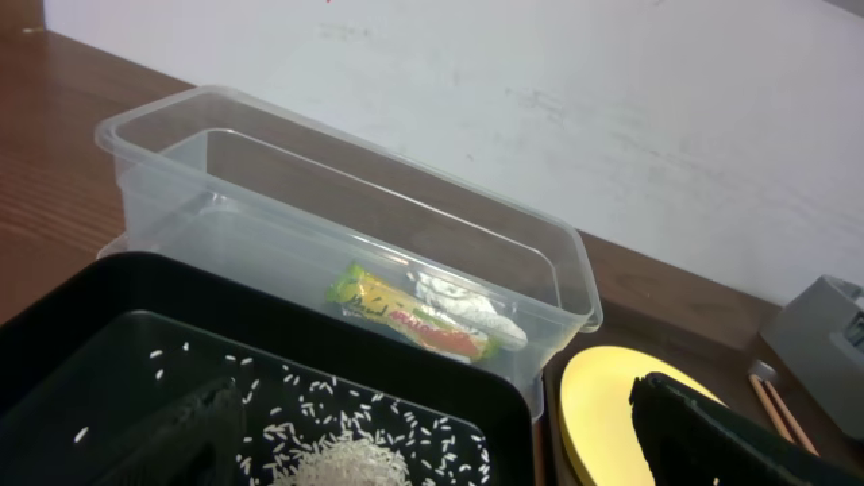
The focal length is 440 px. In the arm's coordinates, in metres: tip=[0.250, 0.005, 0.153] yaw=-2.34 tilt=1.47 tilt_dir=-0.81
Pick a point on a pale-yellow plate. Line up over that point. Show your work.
Pale-yellow plate: at (598, 434)
Going straight down, the gripper lands: below the picture
Offset right in the picture ≈ 0.187 m
Offset up in the picture ≈ 0.133 m
Picture right, in the arm's axes = (cos(yaw), sin(yaw)) = (cos(-2.34), sin(-2.34)) = (-0.696, -0.718)
Picture up, in the arm's axes = (-sin(yaw), cos(yaw)) = (0.718, -0.696)
Move = offset right * picture right + offset up * picture up = 0.187 * (-0.696, -0.718) + 0.133 * (0.718, -0.696) = (-0.035, -0.227) m
Target = tip + move = (0.250, 0.005) + (-0.035, -0.227) = (0.215, -0.222) m
Length of the move = sqrt((-0.035)^2 + (-0.227)^2) = 0.230 m
Already lined up (within 0.02 m)? 0.230 >= 0.02, so no
